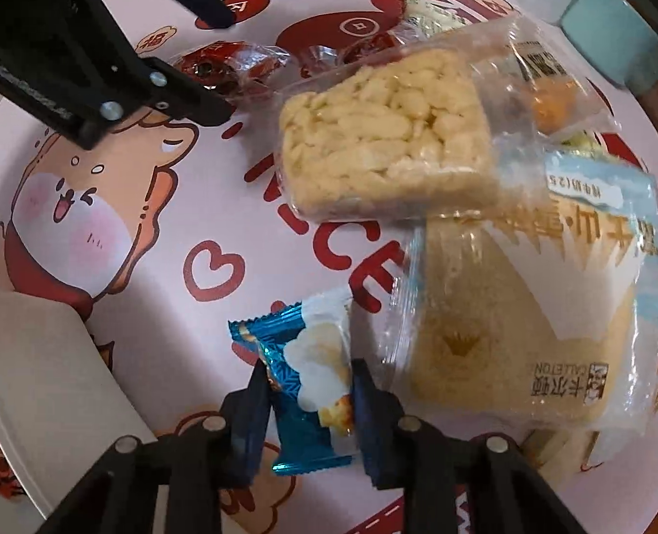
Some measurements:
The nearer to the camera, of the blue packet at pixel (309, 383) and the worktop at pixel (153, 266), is the blue packet.
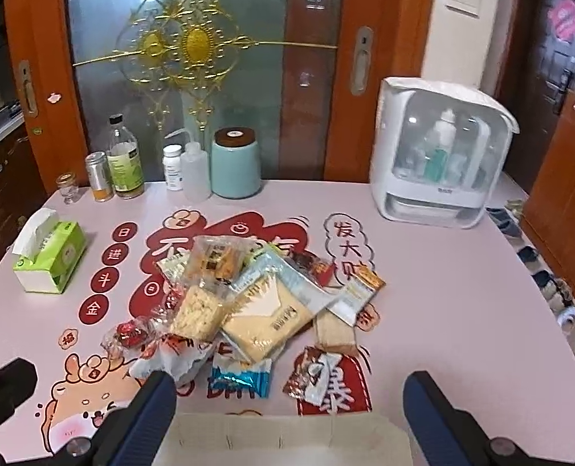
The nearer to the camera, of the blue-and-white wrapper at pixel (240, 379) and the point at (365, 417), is the point at (365, 417).
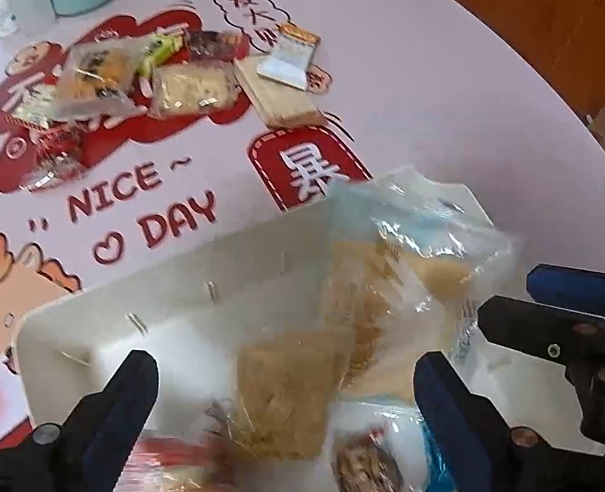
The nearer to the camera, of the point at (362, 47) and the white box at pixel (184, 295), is the white box at pixel (184, 295).
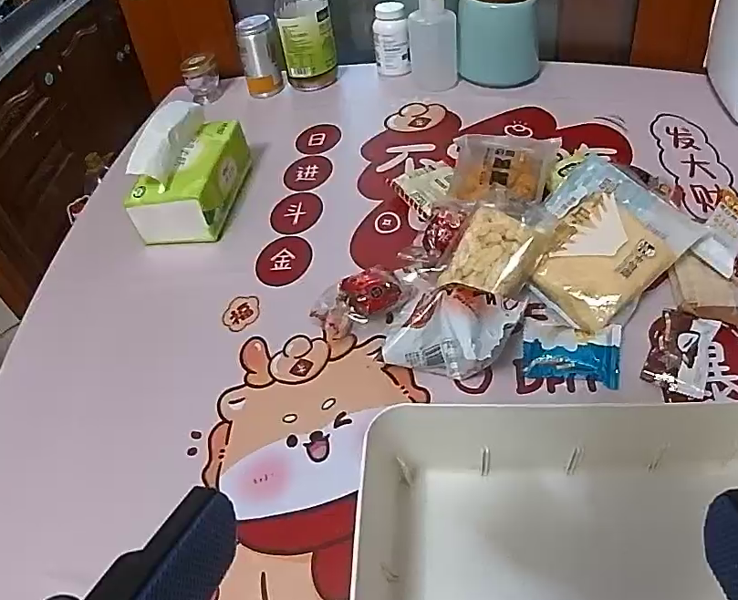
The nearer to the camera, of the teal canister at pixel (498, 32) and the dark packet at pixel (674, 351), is the dark packet.
